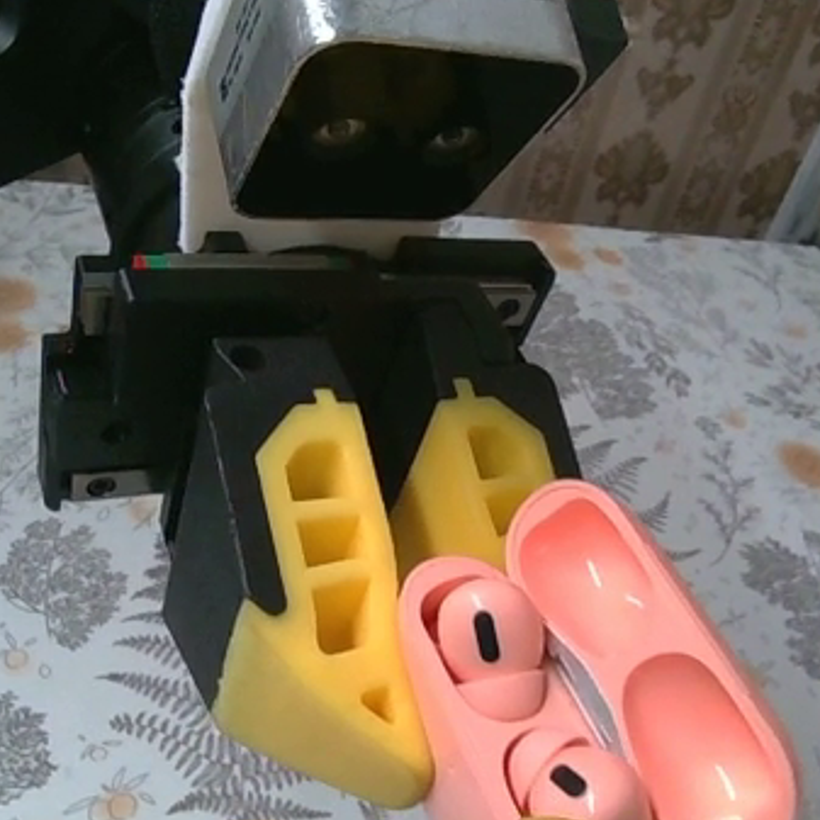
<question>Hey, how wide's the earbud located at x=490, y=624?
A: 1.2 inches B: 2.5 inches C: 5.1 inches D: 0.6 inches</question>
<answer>D</answer>
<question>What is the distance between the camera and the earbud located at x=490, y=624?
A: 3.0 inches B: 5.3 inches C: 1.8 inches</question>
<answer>B</answer>
